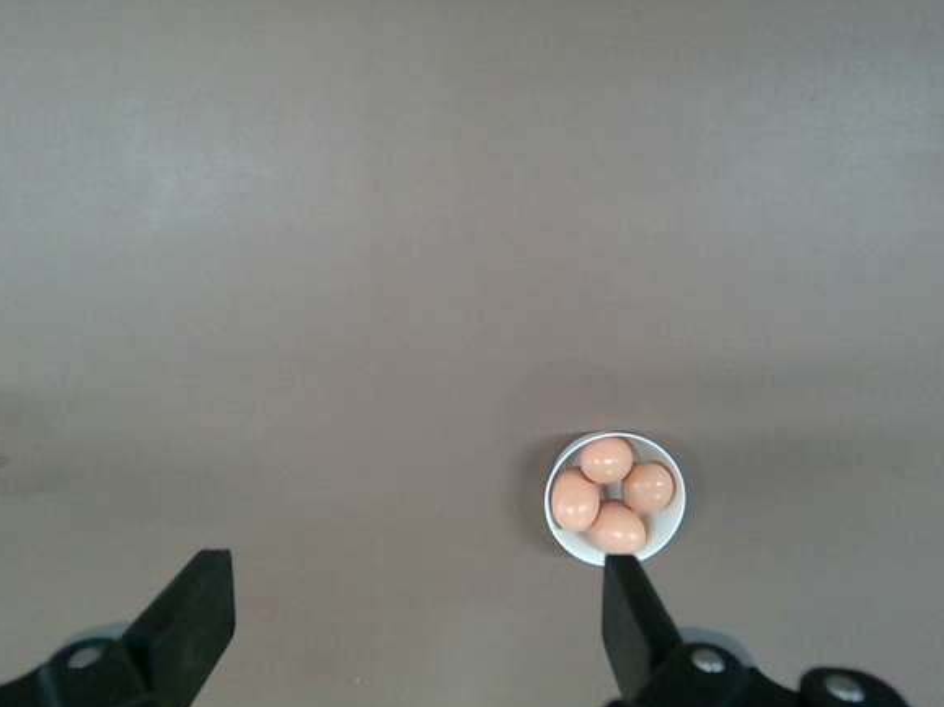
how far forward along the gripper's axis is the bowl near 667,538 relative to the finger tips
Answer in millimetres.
Approximately 349 millimetres
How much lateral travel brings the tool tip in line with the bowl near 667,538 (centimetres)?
Right 18.5 centimetres
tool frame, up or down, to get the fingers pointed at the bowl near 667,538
Down
